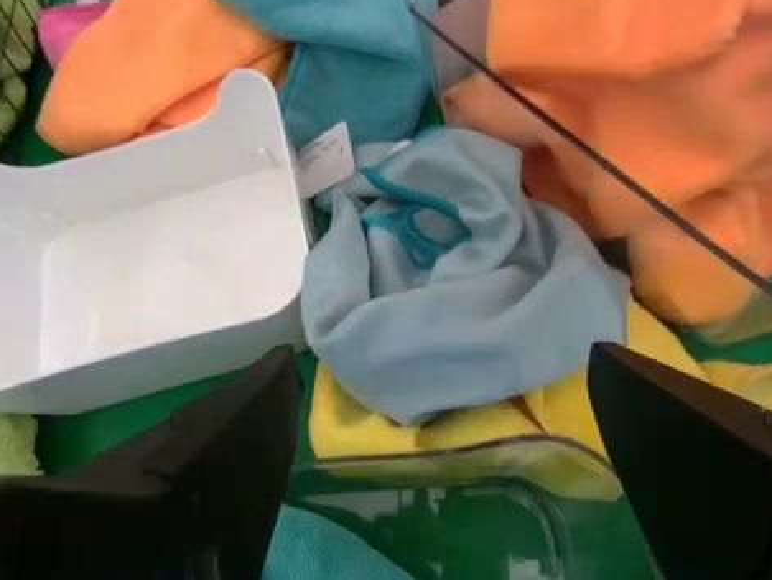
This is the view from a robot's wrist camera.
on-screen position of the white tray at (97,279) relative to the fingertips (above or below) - above
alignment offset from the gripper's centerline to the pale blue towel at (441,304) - 0.7 centimeters to the right / 2.1 centimeters down
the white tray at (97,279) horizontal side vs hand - left
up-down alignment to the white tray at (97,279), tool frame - 5.4 centimeters down
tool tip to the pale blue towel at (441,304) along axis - 9.2 centimeters
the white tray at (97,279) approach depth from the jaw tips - 21.4 centimeters
